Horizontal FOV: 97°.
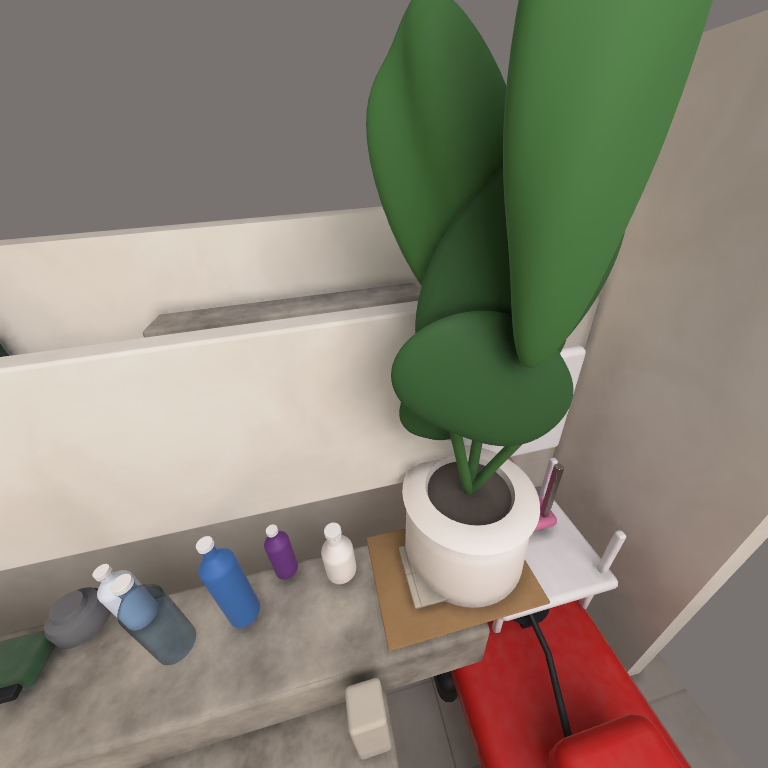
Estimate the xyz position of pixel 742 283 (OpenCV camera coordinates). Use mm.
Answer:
(928, -260, 869)

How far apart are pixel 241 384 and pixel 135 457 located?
34.3 centimetres

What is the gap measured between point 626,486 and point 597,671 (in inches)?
26.50

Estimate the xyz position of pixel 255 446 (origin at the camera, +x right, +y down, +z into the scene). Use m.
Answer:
(-0.351, 0.171, 0.915)

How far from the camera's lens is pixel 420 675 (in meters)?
1.007

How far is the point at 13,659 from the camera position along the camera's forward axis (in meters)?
0.924

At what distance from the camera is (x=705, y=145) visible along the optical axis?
35.30 inches

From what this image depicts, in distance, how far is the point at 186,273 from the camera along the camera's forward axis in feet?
3.132

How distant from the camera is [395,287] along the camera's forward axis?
1082 mm

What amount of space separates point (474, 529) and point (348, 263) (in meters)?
0.848

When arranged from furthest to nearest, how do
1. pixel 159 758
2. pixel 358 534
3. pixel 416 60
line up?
pixel 358 534, pixel 159 758, pixel 416 60

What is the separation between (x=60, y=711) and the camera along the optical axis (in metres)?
0.864

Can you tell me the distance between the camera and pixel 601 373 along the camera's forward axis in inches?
53.85

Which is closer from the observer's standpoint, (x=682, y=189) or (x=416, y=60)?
(x=416, y=60)

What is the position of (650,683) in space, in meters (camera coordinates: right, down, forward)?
(1.222, 1.374, 1.539)

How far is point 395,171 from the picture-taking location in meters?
0.581

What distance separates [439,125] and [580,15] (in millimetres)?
237

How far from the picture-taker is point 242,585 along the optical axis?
3.007ft

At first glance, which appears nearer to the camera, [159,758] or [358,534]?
[159,758]

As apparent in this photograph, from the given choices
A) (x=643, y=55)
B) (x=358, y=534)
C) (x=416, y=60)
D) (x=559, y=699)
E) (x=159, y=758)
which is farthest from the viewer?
(x=358, y=534)

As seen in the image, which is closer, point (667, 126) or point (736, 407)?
point (667, 126)

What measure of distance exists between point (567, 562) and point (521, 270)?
4.263 ft

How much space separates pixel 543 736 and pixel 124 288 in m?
1.886
